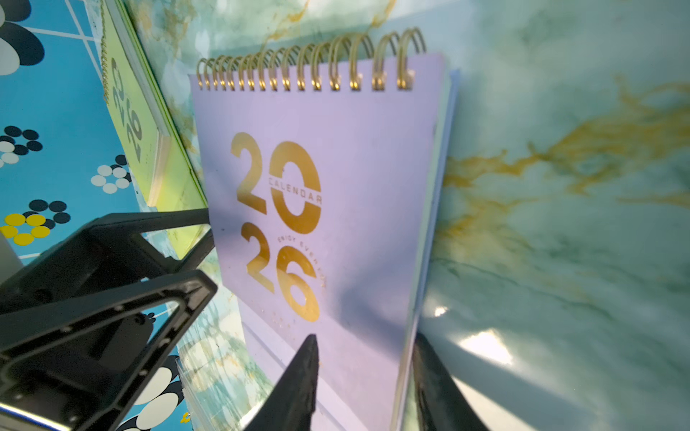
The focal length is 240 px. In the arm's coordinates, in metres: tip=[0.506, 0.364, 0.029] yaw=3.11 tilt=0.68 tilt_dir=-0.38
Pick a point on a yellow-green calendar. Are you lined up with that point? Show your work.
Yellow-green calendar: pixel (130, 123)
Going straight down, the gripper lands at: (365, 342)
Offset right in the picture ≈ -0.307 m
Offset up in the picture ≈ 0.092 m
Picture right, in the arm's axes = (cos(yaw), sin(yaw)) = (cos(3.11), sin(3.11)) = (-1.000, 0.032)
Picture up, in the arm's axes = (-sin(yaw), cos(yaw)) = (-0.032, -1.000)
Move = offset right · picture right + offset up · picture up = -0.307 · (-1.000, 0.032) + 0.092 · (-0.032, -1.000) = (0.304, -0.102) m
Target = tip + move = (0.506, 0.364) + (0.304, -0.102) = (0.810, 0.262) m
Distance to move = √(0.304² + (-0.102)²) = 0.321 m
Lined up (within 0.02 m)? 0.321 ≥ 0.02, so no
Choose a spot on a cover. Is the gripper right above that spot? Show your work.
Cover: pixel (335, 168)
Going straight down, the gripper lands at: (365, 342)
Offset right in the picture ≈ -0.011 m
Offset up in the picture ≈ 0.065 m
Picture right, in the arm's axes = (cos(yaw), sin(yaw)) = (cos(3.11), sin(3.11)) = (-1.000, 0.032)
Picture up, in the arm's axes = (-sin(yaw), cos(yaw)) = (-0.032, -1.000)
Move = offset right · picture right + offset up · picture up = -0.011 · (-1.000, 0.032) + 0.065 · (-0.032, -1.000) = (0.009, -0.065) m
Target = tip + move = (0.506, 0.364) + (0.009, -0.065) = (0.515, 0.299) m
Distance to move = √(0.009² + (-0.065)²) = 0.066 m
Lined up (within 0.02 m)? 0.066 ≥ 0.02, so no
